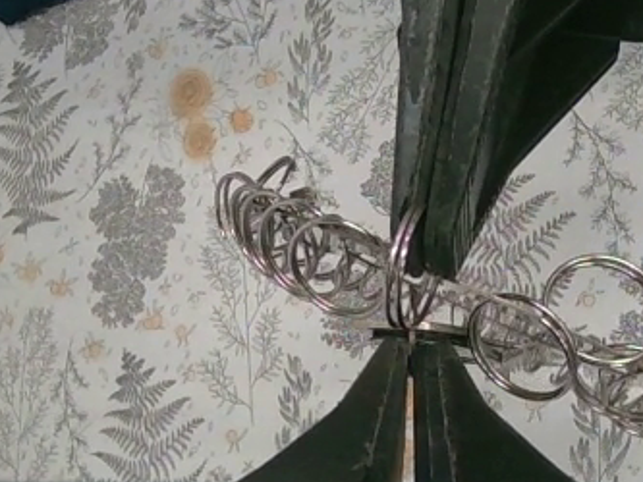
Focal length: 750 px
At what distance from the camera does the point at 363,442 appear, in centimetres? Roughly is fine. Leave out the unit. 9
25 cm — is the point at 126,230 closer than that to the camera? no
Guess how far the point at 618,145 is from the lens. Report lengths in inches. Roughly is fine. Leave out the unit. 18
